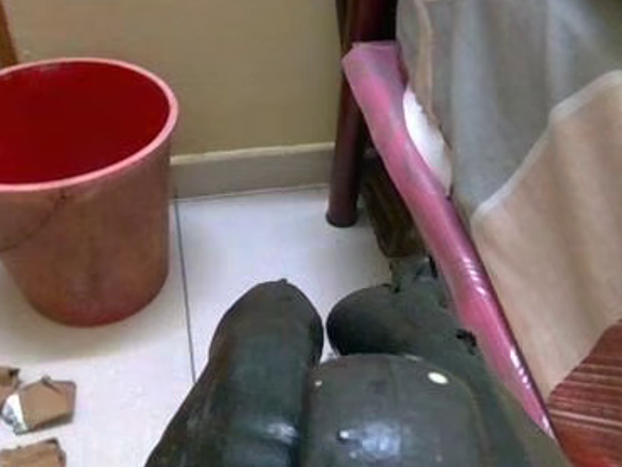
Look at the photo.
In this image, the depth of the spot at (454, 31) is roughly 0.65 metres.
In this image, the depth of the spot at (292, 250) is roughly 1.08 metres.
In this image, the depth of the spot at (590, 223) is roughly 0.47 metres.
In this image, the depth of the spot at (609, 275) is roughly 0.45 metres.
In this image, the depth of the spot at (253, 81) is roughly 1.04 metres.
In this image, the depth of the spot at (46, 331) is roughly 0.96 metres.
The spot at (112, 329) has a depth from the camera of 0.97 metres.
